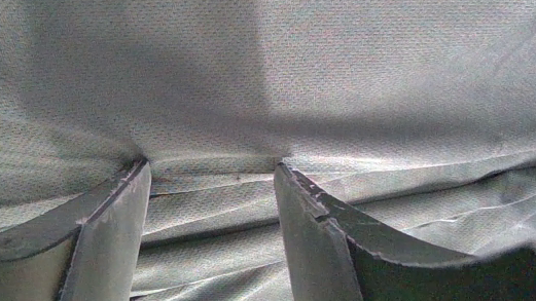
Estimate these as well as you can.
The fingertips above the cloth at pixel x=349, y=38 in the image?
no
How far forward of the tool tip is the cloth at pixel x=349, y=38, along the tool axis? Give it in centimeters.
3.0 cm
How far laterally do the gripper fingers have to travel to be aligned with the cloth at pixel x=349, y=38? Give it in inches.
1.9 in right
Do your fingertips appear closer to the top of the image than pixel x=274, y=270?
yes
